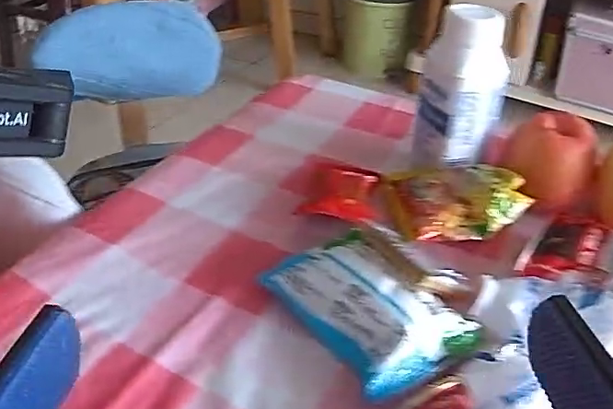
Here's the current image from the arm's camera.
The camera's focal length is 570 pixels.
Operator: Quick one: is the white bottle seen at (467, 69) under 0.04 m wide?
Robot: no
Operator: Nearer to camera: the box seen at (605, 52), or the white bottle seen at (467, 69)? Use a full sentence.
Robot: Looking at the box seen at (605, 52) and the white bottle seen at (467, 69), what sits nearer the lens is the white bottle.
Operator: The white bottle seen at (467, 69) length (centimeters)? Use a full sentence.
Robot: Judging from the image, the white bottle seen at (467, 69) is about 11.5 cm long.
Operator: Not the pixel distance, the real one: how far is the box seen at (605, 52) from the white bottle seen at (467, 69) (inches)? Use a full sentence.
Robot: In the real scene, the box seen at (605, 52) and the white bottle seen at (467, 69) are separated by 42.8 in, point to point.
